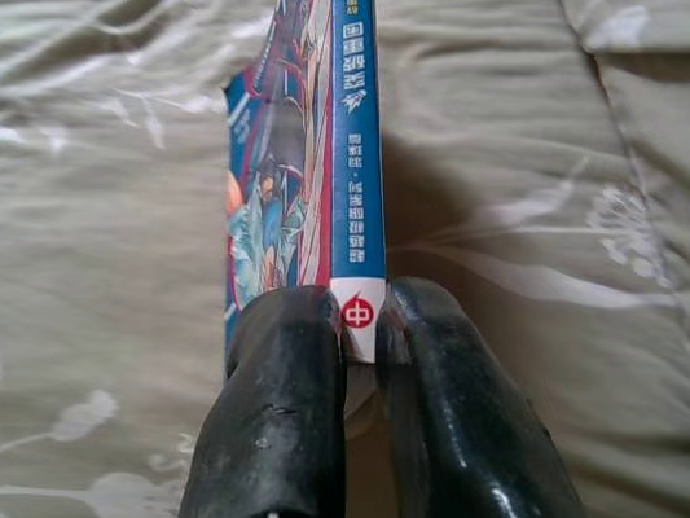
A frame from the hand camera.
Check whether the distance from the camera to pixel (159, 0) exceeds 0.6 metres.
no
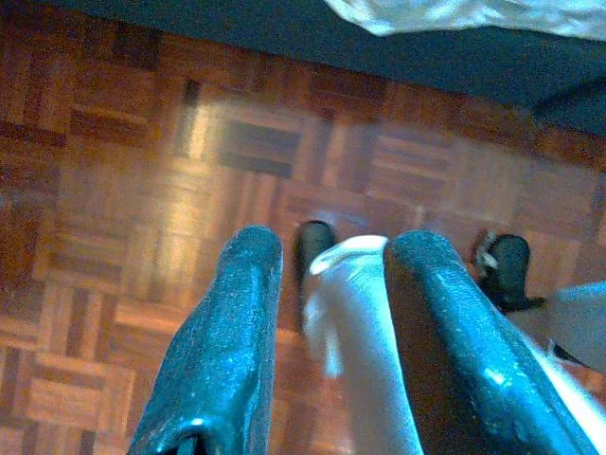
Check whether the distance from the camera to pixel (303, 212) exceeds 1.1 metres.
no
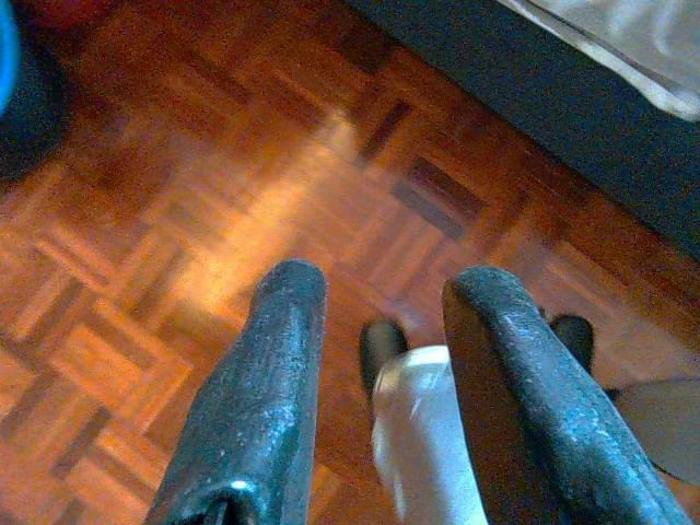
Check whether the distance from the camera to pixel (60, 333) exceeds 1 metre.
no
